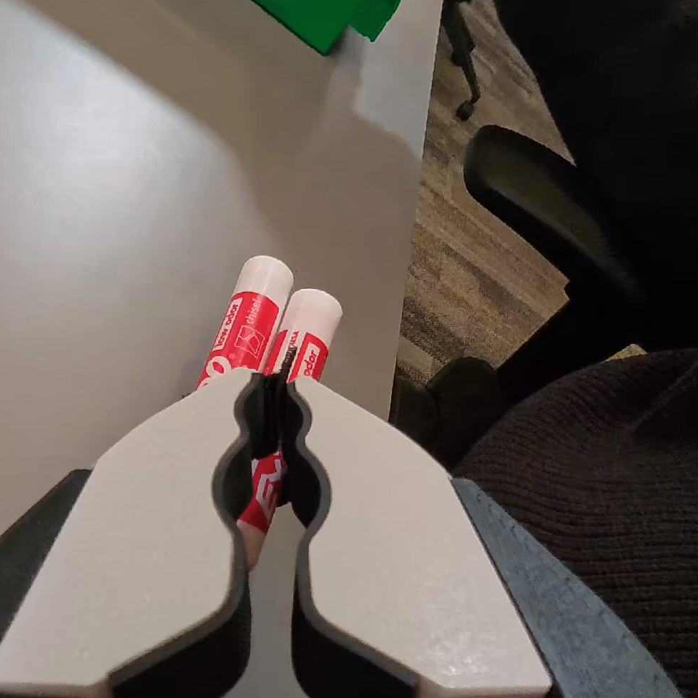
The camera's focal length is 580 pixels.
true distance point x=408, y=177 to point x=287, y=545 (inches): 10.7
point x=232, y=164 z distance from camera (inches): 11.3
Euclidean distance point x=681, y=607 to point x=101, y=676 (inches): 8.6
camera-to-point x=536, y=279 distance (inches): 87.7
closest to lens, point x=681, y=607 or point x=408, y=177: point x=681, y=607
point x=395, y=51 depth (inches): 18.9
camera-nearest of point x=287, y=545 and point x=101, y=676: point x=101, y=676
d(point x=232, y=164, point x=395, y=51) (inches): 9.9
